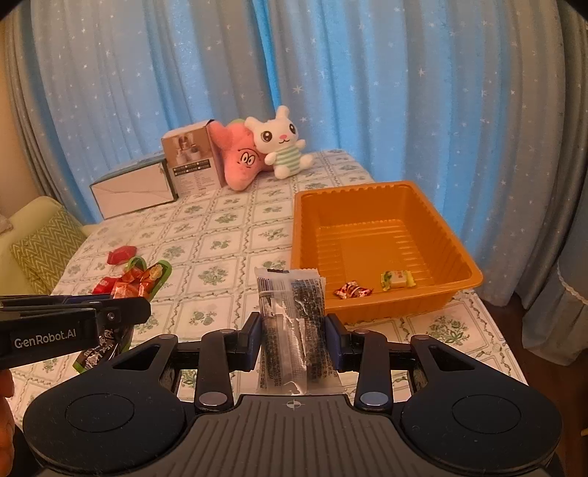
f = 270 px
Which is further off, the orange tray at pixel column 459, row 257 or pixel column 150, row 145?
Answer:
pixel column 150, row 145
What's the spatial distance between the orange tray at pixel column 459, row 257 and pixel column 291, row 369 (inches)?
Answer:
10.4 inches
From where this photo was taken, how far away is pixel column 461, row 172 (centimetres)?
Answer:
86.7 centimetres
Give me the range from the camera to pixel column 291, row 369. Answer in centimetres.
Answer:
12.5 centimetres
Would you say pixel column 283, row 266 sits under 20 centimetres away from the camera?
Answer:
no
